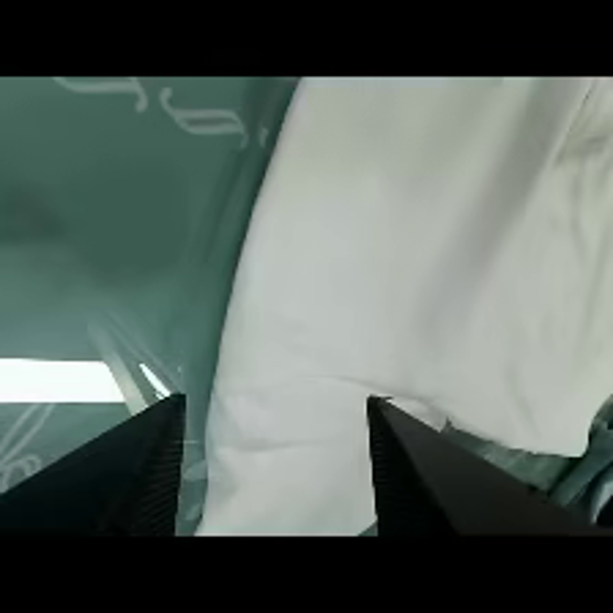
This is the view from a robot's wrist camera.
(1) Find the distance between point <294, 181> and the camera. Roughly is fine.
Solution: 224 mm
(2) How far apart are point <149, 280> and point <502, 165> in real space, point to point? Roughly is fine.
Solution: 190 mm
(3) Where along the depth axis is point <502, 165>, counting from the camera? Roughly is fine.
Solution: 310 mm
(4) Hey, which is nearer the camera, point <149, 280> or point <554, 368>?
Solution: point <149, 280>
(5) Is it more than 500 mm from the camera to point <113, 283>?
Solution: no
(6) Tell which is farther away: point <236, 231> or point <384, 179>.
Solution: point <384, 179>
